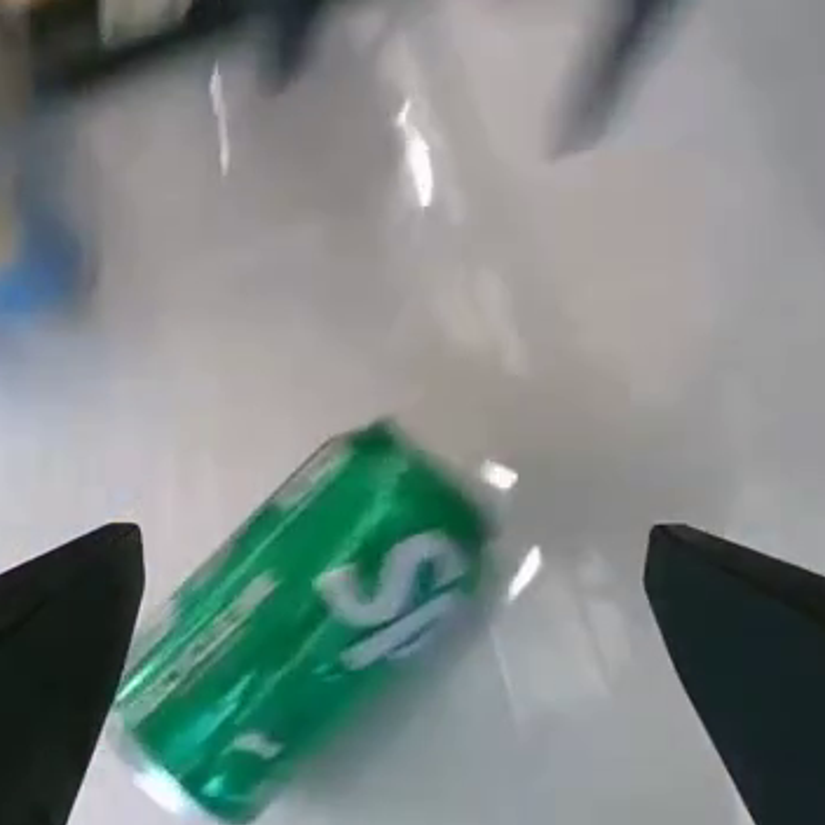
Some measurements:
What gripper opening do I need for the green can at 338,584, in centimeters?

6.0

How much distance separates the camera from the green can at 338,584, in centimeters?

20.9

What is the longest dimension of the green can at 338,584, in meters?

0.117

